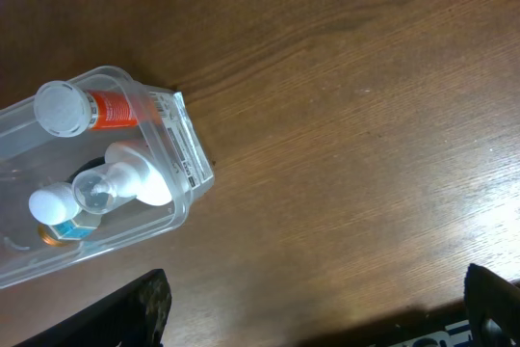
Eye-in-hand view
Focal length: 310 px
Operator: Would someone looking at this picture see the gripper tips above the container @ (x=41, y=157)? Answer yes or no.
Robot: no
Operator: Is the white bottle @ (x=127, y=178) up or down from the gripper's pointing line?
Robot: down
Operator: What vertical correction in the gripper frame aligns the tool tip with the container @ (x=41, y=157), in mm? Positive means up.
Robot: -61
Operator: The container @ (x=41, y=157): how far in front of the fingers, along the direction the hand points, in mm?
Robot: 257
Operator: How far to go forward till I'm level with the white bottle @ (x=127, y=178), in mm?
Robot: 125
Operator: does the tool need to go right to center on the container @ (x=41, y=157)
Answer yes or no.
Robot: no
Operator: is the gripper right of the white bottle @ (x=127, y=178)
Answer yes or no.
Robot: yes
